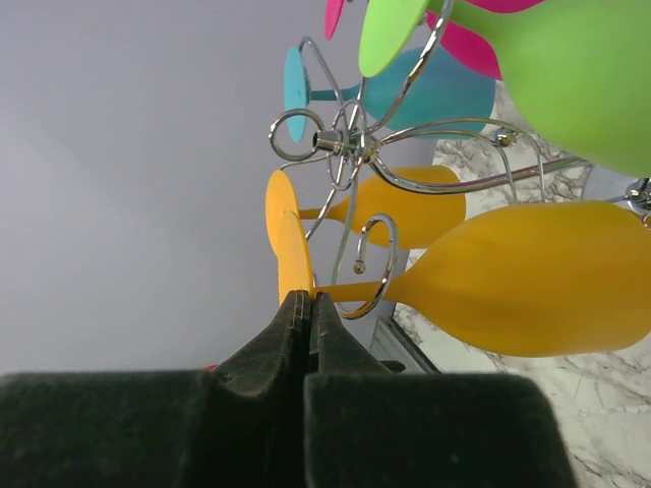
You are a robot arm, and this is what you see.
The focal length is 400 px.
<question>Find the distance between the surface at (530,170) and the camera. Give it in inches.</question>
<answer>approx. 11.8 inches</answer>
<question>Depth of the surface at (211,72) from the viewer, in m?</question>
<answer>approx. 0.612 meters</answer>
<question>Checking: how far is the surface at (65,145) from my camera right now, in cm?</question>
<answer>approx. 58.3 centimeters</answer>
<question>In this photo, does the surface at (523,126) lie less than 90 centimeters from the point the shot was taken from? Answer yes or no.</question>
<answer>yes</answer>
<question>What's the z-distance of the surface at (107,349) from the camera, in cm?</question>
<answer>approx. 70.4 centimeters</answer>
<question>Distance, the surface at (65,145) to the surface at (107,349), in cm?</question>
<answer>approx. 35.3 centimeters</answer>
